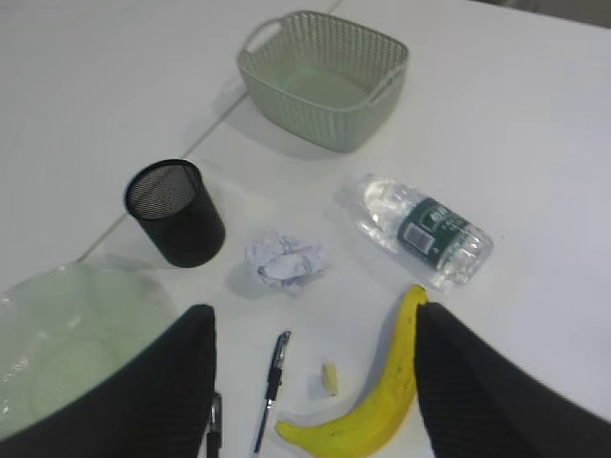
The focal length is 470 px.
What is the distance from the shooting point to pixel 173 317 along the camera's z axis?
518 mm

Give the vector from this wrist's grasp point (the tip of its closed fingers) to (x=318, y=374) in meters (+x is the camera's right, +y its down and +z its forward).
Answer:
(0.010, 0.127, 0.343)

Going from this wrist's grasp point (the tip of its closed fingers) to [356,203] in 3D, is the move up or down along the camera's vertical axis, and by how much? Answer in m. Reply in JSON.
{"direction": "up", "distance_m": 0.043}

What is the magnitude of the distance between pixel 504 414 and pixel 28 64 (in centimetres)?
96.6

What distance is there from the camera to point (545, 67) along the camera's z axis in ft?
2.20

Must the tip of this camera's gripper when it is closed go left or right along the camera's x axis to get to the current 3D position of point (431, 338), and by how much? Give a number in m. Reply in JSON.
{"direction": "right", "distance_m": 0.025}

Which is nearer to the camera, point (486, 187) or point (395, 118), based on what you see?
point (486, 187)

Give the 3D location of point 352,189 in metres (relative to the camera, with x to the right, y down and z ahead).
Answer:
(0.058, -0.030, 0.590)

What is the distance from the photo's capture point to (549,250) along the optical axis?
1.675 feet

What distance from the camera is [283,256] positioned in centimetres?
49.6

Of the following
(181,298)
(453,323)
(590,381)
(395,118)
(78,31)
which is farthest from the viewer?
(78,31)

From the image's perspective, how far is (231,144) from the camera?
66.1 cm

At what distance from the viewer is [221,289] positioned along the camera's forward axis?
531mm

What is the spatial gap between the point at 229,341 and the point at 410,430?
19.7cm

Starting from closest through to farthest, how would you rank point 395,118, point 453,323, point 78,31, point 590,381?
point 453,323, point 590,381, point 395,118, point 78,31

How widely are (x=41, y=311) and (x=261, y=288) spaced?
0.24m

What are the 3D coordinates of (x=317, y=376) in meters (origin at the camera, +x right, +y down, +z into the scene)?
(0.011, 0.161, 0.463)

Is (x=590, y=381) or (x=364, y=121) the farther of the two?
(x=364, y=121)

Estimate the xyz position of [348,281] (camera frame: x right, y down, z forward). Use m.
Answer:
(0.047, 0.075, 0.517)

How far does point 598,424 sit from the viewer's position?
69 mm

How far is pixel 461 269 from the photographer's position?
0.48 m

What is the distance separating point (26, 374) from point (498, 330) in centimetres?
48.5

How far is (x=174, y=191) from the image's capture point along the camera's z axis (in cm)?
54.2

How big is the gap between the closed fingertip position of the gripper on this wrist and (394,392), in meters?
0.32

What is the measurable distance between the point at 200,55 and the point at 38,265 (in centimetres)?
41.7

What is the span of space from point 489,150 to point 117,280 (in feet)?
1.54

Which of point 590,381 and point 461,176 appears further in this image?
point 461,176
